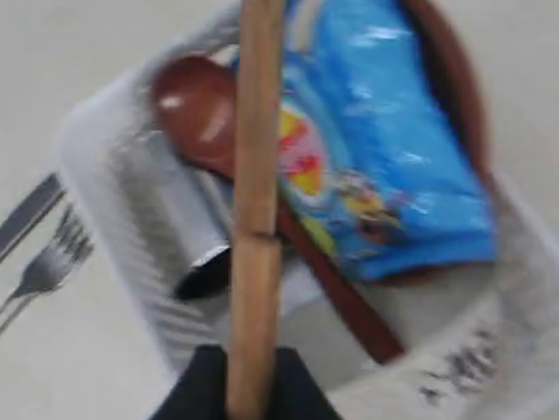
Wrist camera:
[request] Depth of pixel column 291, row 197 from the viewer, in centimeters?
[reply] 29.9
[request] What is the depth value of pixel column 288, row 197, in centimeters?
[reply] 30.1
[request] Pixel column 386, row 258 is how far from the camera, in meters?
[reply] 0.286
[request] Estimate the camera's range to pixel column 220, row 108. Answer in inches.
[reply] 11.7
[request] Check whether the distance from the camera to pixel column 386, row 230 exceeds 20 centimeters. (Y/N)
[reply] Y
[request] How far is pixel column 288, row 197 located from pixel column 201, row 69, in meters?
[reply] 0.069
